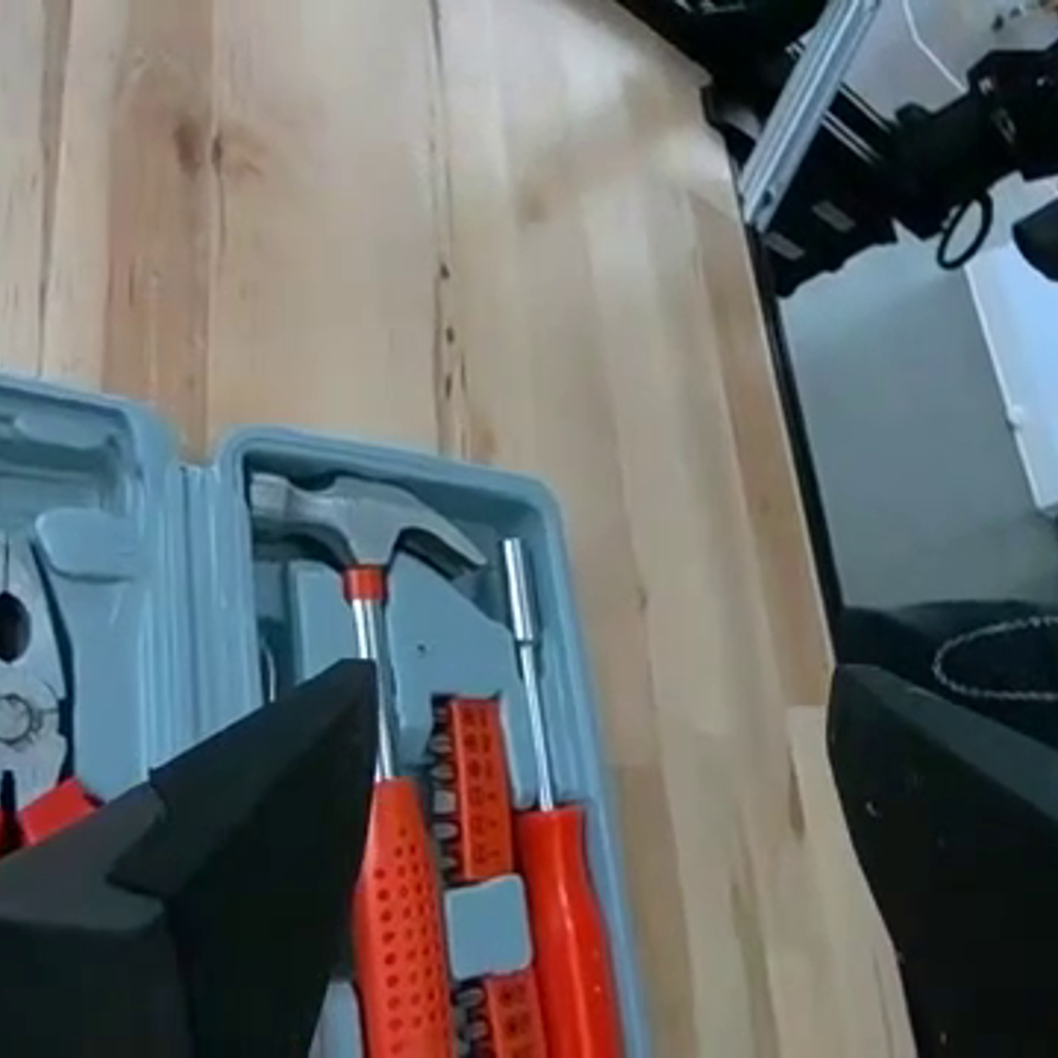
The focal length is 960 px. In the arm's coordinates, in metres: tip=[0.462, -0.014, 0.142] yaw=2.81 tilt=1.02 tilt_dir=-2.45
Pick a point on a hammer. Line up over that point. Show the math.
Hammer: at (365, 545)
Going straight down, the gripper lands at: (120, 856)
Gap right in the picture ≈ 0.042 m
Gap up in the picture ≈ 0.083 m
Picture right, in the arm's axes = (cos(yaw), sin(yaw)) = (cos(2.81), sin(2.81)) = (-0.946, 0.326)
Picture up, in the arm's axes = (-sin(yaw), cos(yaw)) = (-0.326, -0.946)
Move = gap right × picture right + gap up × picture up = 0.042 × (-0.946, 0.326) + 0.083 × (-0.326, -0.946) = (-0.067, -0.065) m
New position = tip + move = (0.462, -0.014) + (-0.067, -0.065) = (0.395, -0.079) m
Length of the move = √((-0.067)² + (-0.065)²) = 0.093 m
Lined up to begin with (within 0.02 m)? 0.093 ≥ 0.02, so no
